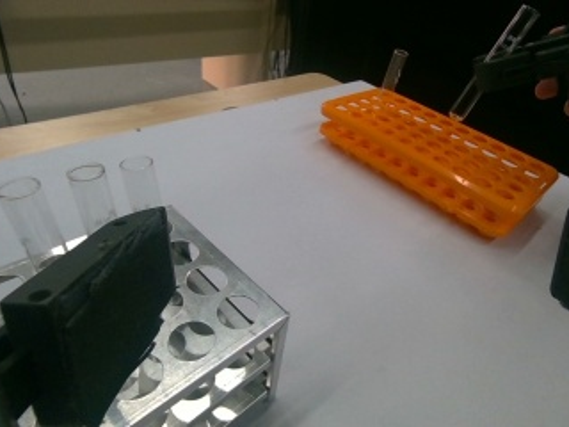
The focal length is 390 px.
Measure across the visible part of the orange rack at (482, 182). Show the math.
True span ≈ 24.0 cm
Edges: (322, 106), (532, 207)
Span in the image = √((532 − 322)² + (207 − 106)²) = 233 px
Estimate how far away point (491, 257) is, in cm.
35.0
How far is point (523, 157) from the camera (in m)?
0.41
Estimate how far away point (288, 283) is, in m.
0.29
